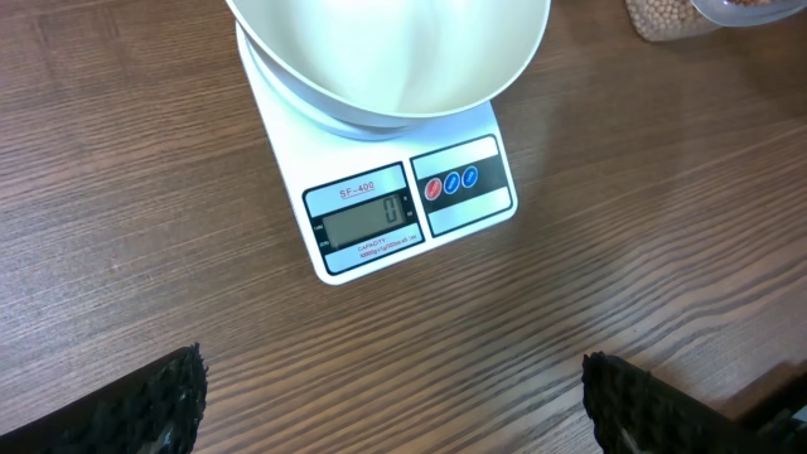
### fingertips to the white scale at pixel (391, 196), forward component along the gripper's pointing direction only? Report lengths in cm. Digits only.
17.5

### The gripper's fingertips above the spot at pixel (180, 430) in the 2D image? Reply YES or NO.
YES

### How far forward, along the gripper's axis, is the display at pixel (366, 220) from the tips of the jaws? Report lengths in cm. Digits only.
16.3

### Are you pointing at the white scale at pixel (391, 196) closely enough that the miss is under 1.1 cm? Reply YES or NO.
NO

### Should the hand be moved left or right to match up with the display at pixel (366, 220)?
left

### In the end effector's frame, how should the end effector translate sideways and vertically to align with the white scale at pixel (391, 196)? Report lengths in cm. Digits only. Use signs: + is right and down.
-0.8, 2.5

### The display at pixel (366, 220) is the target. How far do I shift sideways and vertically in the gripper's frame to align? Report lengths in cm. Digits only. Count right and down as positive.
-2.4, 3.7

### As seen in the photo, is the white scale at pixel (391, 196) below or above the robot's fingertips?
above

